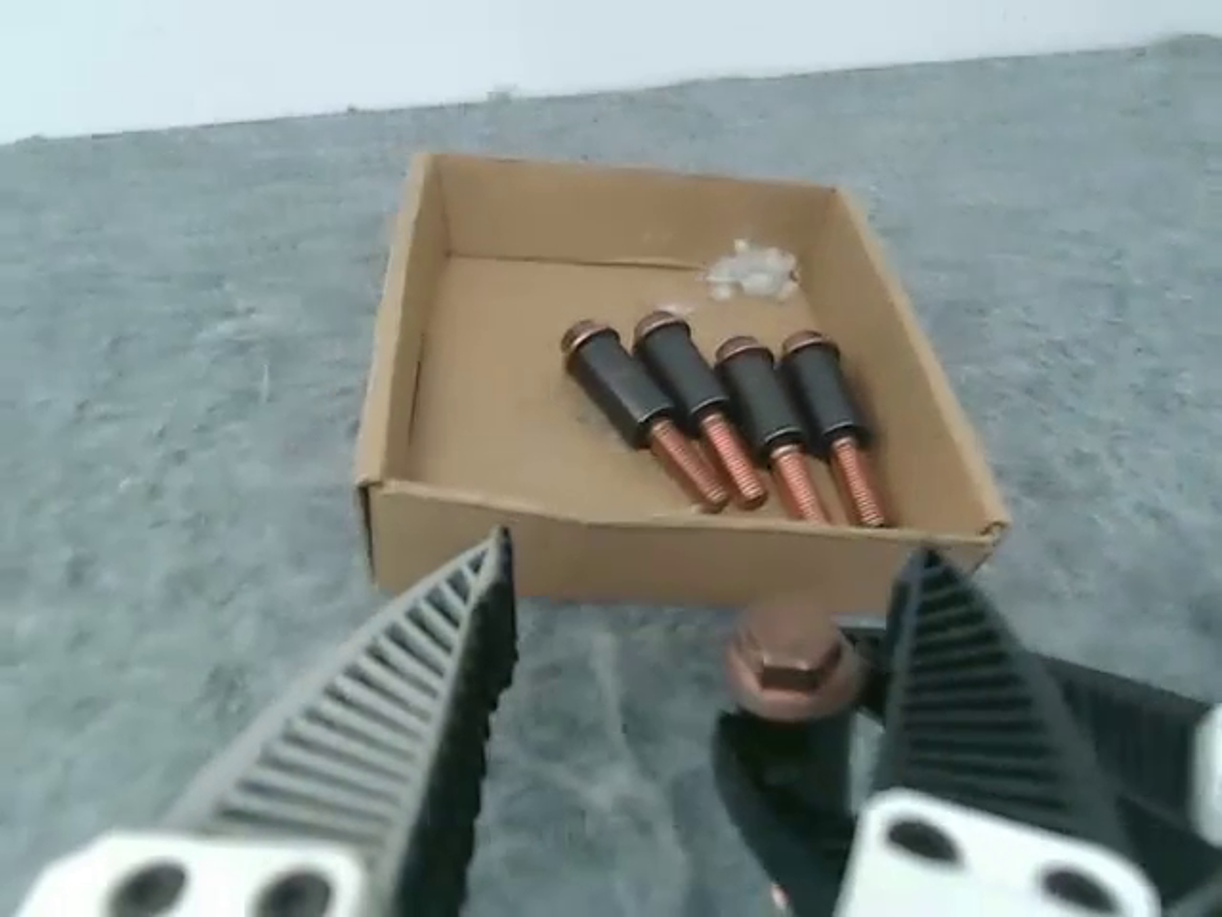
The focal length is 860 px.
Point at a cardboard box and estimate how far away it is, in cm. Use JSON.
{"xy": [482, 438], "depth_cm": 25.4}
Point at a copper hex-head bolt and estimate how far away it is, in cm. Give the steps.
Location: (617, 383)
Edges: (622, 437), (668, 400)
Size in pixels = √((668 - 622)² + (437 - 400)²) = 59 px
Real size ≈ 1.7 cm
Depth = focal length × real size / size in pixels = 860 × 1.7 / 59 = 24.8 cm
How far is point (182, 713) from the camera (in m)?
0.191
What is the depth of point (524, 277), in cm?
31.3
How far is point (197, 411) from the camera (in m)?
0.253
